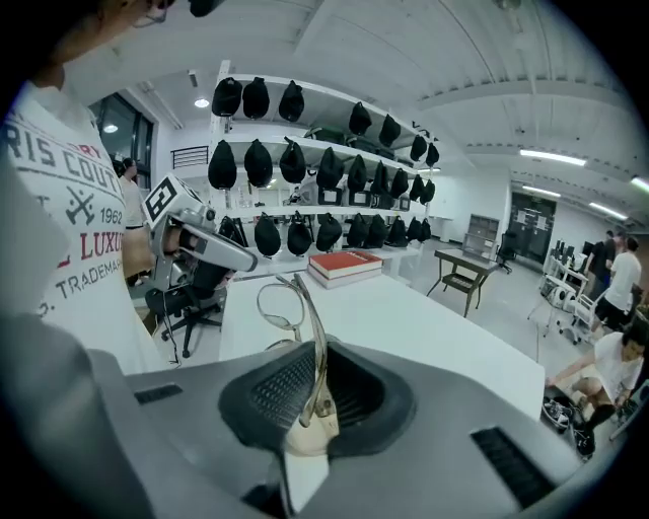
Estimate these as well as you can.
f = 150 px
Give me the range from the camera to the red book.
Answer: Maybe 0.53 meters.
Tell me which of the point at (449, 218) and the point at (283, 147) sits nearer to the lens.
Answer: That's the point at (283, 147).
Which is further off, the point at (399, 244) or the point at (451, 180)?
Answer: The point at (451, 180), by depth.
